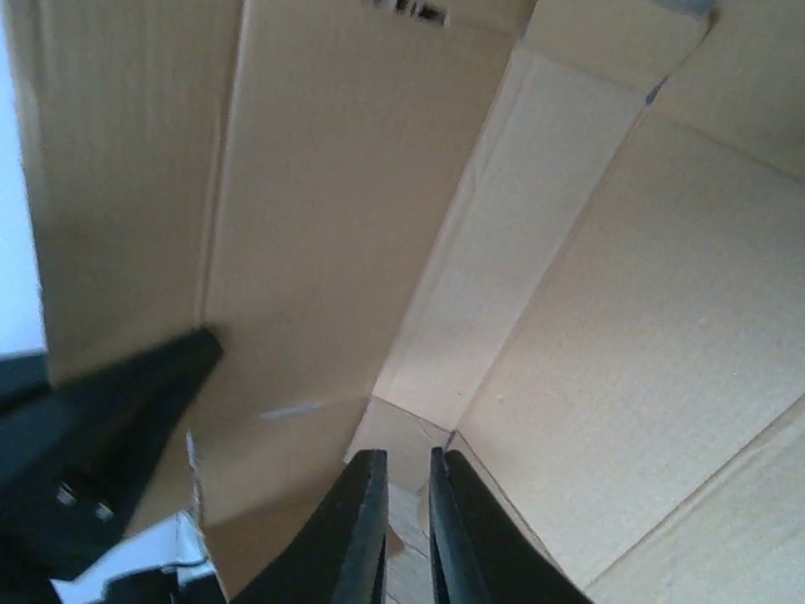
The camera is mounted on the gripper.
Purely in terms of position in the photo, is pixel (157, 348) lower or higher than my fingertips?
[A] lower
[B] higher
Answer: B
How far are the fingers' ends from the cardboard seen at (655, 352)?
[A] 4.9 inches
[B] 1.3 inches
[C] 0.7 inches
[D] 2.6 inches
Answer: A
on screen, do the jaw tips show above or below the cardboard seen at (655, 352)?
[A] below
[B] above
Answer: A
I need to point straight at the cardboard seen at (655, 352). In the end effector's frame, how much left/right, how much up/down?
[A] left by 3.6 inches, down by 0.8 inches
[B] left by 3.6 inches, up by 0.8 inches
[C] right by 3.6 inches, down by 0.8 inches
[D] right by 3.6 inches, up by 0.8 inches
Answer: C
